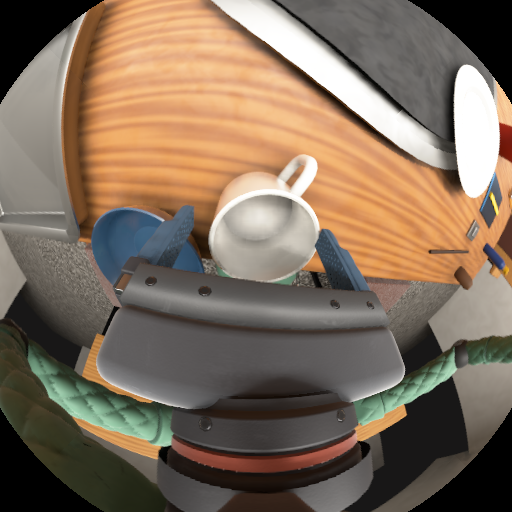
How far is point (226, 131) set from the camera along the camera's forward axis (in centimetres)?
16.0

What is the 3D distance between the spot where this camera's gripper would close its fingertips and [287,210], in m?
0.084

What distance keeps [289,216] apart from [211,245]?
11.7 centimetres

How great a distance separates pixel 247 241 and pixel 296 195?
0.114 metres

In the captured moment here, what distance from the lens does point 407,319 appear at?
233.4 centimetres

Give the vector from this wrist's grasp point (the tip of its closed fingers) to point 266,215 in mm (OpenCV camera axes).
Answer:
(11, -25, 70)

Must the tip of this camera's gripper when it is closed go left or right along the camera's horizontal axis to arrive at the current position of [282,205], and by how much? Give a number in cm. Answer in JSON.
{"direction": "right", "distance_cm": 3.0}

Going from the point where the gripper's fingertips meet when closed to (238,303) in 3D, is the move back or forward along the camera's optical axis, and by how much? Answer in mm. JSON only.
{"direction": "back", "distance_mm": 92}

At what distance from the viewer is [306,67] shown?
3.96 inches

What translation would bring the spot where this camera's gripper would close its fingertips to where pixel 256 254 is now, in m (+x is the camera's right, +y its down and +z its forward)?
(-0.002, 0.024, 0.068)

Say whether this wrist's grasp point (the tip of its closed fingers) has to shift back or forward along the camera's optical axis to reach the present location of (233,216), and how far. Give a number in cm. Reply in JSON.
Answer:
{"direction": "forward", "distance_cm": 6.6}

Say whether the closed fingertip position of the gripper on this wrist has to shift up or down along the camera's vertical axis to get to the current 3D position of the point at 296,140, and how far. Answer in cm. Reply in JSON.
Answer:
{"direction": "up", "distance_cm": 10.4}

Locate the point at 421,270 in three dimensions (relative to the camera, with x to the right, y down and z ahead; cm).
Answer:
(42.6, 3.7, 32.2)

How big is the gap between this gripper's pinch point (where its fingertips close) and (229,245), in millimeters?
64

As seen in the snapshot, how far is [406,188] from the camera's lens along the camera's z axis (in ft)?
0.646

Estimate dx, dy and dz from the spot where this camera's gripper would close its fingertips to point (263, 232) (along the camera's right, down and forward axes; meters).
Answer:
(0.008, -0.005, 0.085)

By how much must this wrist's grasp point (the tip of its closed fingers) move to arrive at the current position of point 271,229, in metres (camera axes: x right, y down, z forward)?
(0.018, -0.009, 0.083)

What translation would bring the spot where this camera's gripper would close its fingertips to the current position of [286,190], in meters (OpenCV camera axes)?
(0.022, -0.026, -0.017)

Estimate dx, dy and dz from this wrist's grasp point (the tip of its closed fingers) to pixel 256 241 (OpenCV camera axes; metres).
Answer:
(-0.002, 0.006, 0.089)

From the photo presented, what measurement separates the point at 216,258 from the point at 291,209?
0.116 m
